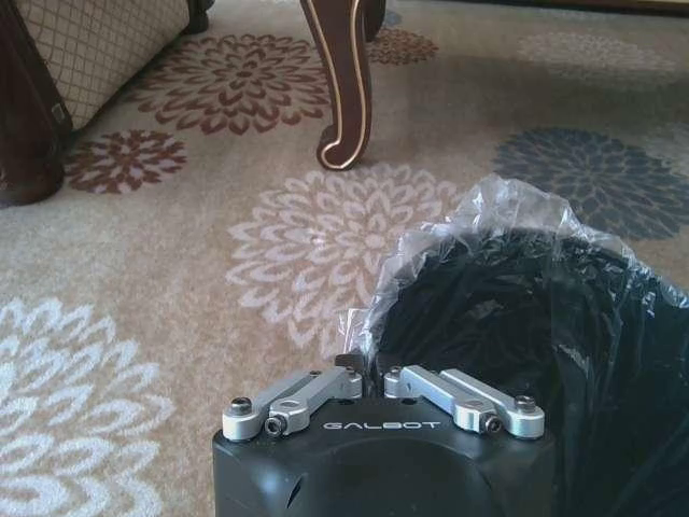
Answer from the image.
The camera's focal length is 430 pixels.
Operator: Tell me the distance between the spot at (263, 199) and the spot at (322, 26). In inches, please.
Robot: 11.2
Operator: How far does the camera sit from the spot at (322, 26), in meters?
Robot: 0.623
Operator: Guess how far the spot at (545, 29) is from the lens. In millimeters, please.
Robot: 1425
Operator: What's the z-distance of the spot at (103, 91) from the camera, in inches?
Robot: 32.8
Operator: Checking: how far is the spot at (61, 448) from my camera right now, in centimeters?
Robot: 43.5
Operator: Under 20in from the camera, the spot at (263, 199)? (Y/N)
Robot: N.
